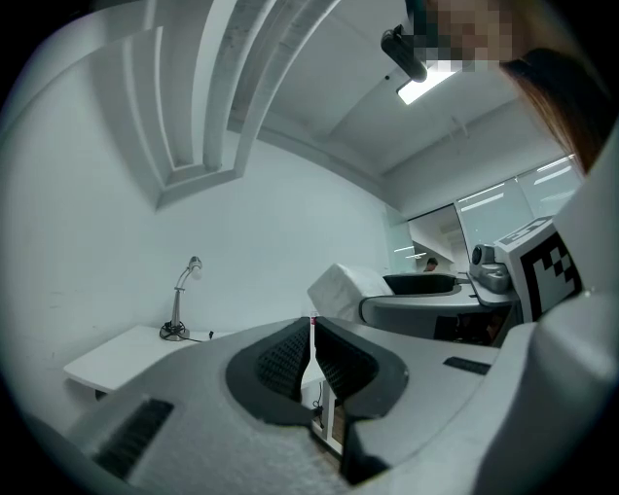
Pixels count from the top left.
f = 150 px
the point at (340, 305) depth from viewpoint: 14.0 centimeters
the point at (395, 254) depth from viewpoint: 189.1 centimeters
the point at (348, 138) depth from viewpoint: 209.9 centimeters
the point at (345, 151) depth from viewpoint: 217.3 centimeters
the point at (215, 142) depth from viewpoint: 70.7 centimeters
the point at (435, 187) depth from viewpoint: 196.1 centimeters
